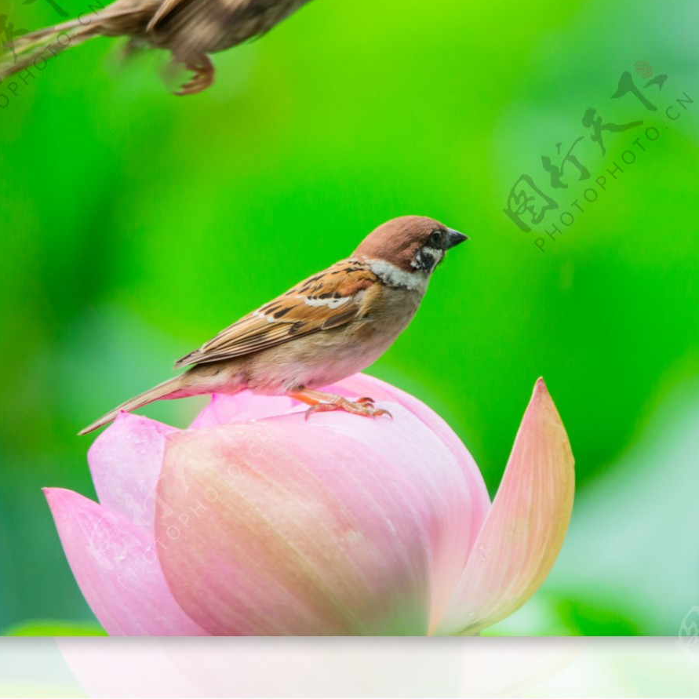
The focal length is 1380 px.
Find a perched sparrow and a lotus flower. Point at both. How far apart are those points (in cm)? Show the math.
Perched sparrow: at (317, 326), depth: about 43.1 cm
Lotus flower: at (312, 521), depth: about 41.9 cm
Difference in the image plane: about 5.9 cm
Depth difference = 43.1 - 41.9 = 1.2 cm
Straight-line distance = sqrt(difference in the image plane^2 + depth difference^2) = sqrt(5.9^2 + 1.2^2) = 6.0 cm
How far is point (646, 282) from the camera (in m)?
0.44
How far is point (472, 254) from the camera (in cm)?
43.8
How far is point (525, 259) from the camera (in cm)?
43.8
